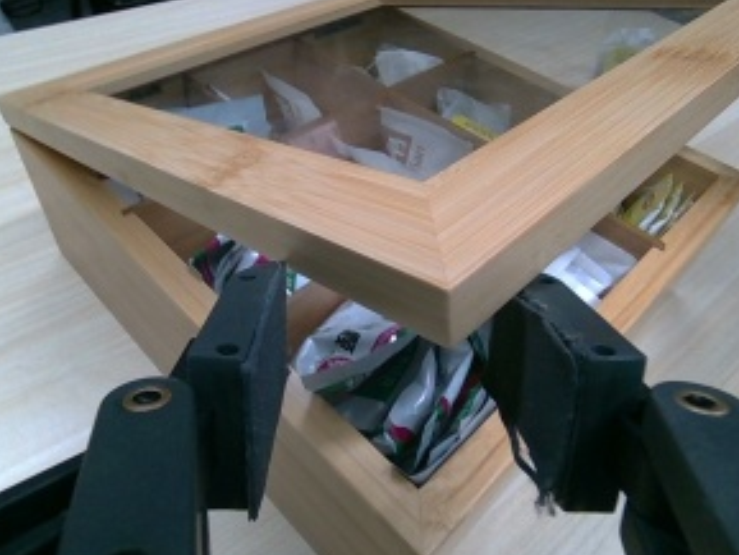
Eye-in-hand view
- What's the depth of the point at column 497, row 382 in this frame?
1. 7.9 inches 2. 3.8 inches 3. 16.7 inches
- 2.
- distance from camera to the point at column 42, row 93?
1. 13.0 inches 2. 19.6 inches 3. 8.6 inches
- 3.
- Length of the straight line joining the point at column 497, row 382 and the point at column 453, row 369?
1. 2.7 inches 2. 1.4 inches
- 1.
